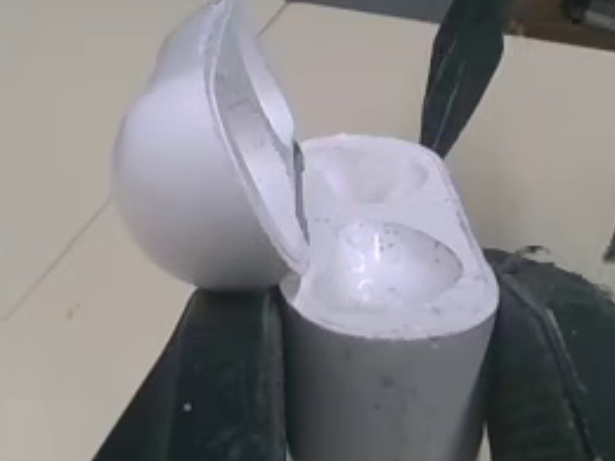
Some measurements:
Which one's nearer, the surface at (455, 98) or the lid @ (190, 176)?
lid @ (190, 176)
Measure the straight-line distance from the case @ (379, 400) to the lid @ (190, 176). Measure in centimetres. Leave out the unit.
2.5
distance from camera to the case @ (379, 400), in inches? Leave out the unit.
3.2
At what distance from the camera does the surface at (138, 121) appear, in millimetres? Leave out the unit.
83
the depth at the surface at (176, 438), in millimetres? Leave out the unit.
67
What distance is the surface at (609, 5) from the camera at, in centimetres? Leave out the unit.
24.7
